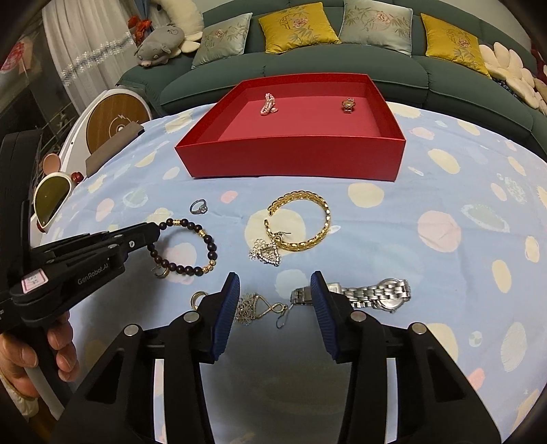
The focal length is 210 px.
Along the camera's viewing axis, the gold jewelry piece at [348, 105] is 27.4 centimetres out.
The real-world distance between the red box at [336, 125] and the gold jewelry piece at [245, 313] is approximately 25.9 centimetres.
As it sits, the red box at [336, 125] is 5.0 centimetres tall.
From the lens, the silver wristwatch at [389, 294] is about 12.2 centimetres away.
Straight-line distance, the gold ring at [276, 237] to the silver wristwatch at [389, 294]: 9.7 centimetres.
